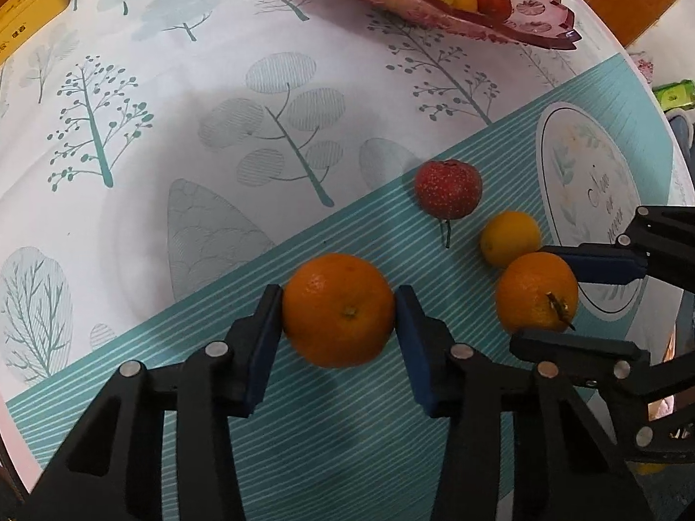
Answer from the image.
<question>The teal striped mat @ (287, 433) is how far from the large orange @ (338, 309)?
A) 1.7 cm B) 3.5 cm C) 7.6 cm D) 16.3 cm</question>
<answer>C)</answer>
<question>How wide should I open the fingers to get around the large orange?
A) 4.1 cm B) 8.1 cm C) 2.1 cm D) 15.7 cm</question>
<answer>A)</answer>
